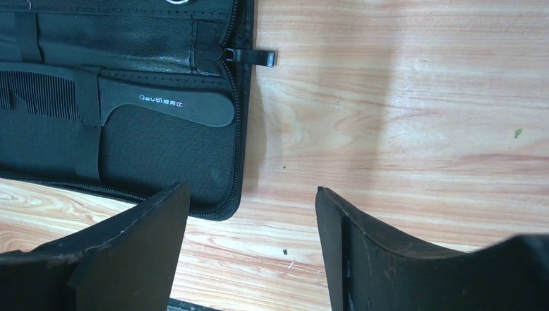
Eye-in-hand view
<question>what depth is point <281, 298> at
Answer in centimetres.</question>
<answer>24.1 centimetres</answer>
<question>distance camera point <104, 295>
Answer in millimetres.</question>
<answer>71 millimetres</answer>
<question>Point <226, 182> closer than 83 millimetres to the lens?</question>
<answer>nope</answer>
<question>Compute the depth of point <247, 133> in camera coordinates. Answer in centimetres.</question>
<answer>19.6 centimetres</answer>
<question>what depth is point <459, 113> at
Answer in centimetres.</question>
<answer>16.4 centimetres</answer>
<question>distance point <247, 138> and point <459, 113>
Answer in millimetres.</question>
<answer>121 millimetres</answer>
